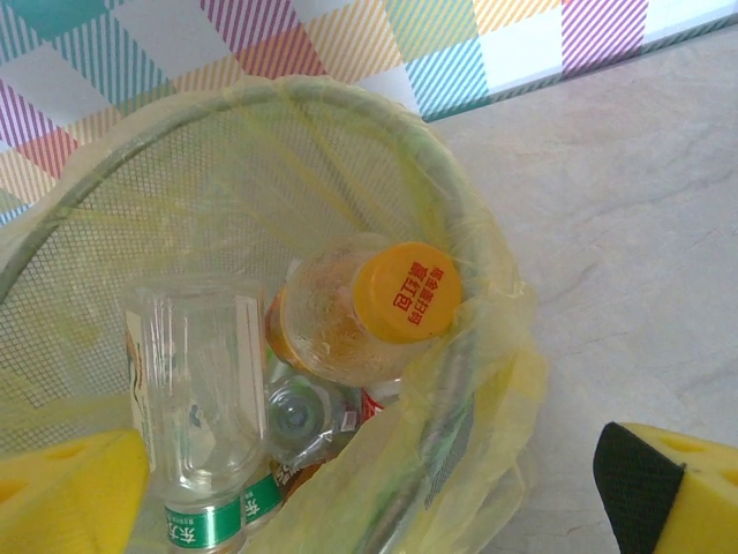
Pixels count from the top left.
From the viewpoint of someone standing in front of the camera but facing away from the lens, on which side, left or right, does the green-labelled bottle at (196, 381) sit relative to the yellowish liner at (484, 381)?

Left.

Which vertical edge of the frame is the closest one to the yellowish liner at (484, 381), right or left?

Right.

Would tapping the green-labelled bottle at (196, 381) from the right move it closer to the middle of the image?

No.

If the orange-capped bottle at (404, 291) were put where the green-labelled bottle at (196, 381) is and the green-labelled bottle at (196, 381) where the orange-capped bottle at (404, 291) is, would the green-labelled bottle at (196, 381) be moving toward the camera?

Yes.

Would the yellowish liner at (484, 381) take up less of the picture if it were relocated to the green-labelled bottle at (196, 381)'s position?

Yes.

